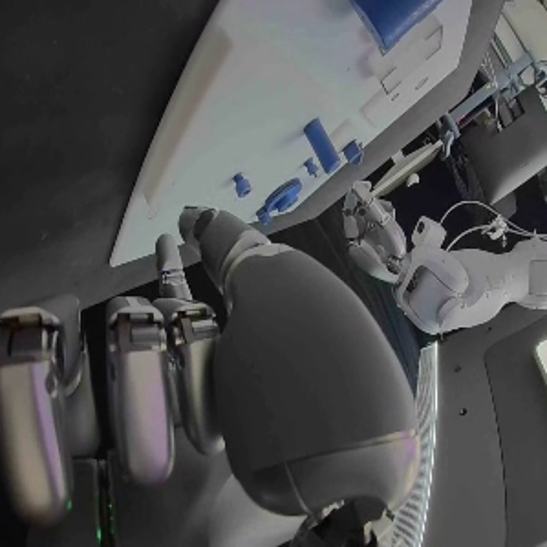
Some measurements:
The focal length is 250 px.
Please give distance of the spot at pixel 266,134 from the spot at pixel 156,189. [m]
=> 0.081 meters
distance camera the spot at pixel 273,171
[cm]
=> 24.4 centimeters
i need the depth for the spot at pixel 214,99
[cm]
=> 10.1 centimeters
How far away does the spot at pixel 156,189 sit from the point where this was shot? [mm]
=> 133 millimeters
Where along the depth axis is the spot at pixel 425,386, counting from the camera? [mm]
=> 2697 millimeters
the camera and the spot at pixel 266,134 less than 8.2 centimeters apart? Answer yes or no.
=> No
